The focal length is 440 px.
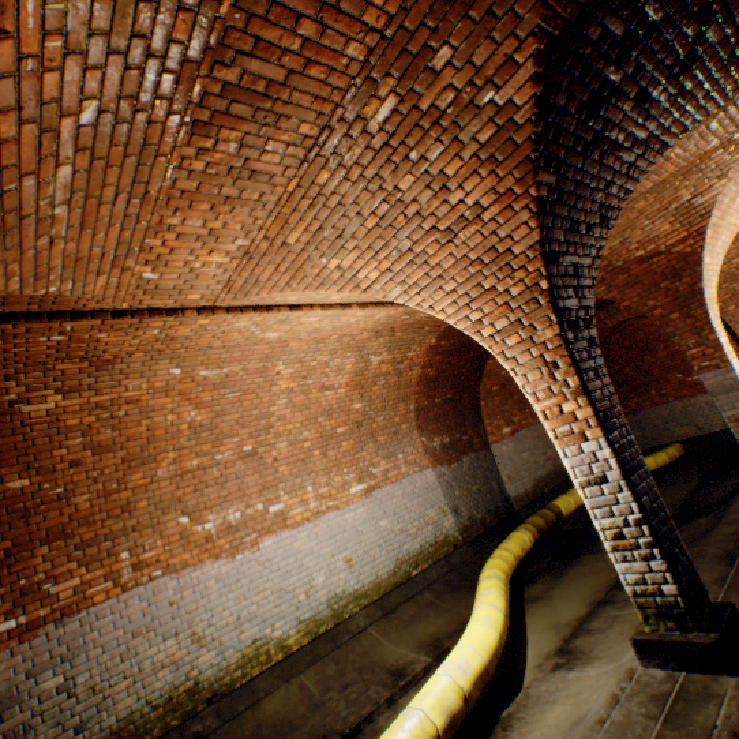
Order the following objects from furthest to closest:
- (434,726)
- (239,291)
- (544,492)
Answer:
(544,492)
(239,291)
(434,726)

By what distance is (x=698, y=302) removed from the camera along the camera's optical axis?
6.96 meters

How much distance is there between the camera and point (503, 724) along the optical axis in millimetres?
3989

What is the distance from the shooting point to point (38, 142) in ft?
6.60

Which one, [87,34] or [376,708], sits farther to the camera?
[376,708]

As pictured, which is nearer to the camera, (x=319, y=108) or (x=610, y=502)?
(x=319, y=108)

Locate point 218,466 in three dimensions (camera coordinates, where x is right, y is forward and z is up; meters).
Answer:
(-2.23, 6.43, -1.44)

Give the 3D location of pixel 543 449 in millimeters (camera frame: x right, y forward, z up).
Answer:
(4721, 11871, -2170)

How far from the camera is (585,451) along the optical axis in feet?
12.2

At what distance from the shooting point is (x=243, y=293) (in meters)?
4.50

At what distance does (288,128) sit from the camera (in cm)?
280

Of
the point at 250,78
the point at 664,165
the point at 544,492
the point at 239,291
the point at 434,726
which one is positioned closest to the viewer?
the point at 250,78

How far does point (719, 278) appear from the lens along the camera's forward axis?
1001 cm

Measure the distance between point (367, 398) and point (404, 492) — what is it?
200 centimetres

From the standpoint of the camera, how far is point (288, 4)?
6.94 ft

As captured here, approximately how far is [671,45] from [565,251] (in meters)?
1.56

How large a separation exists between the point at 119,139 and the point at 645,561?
465 cm

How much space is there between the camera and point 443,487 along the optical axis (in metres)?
9.18

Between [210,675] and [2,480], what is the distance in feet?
11.3

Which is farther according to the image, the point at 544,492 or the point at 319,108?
the point at 544,492

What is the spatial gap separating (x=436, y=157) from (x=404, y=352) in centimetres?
539

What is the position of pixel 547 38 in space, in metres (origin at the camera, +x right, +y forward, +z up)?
(1.03, 2.56, 1.92)

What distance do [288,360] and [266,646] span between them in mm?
4057
